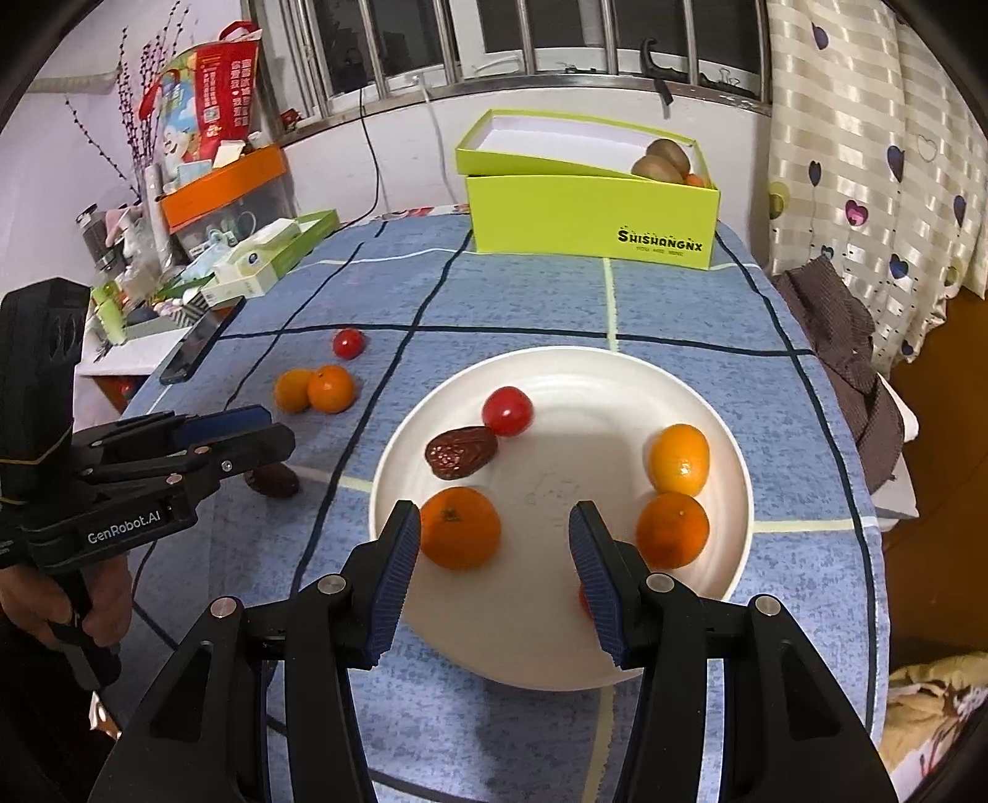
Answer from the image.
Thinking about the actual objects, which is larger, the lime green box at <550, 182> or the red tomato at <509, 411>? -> The lime green box
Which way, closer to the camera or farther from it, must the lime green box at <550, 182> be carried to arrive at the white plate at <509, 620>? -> Closer
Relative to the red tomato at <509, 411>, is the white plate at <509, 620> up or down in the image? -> Down
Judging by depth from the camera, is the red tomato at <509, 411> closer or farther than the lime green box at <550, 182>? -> Closer
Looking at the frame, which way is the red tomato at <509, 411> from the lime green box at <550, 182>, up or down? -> Down
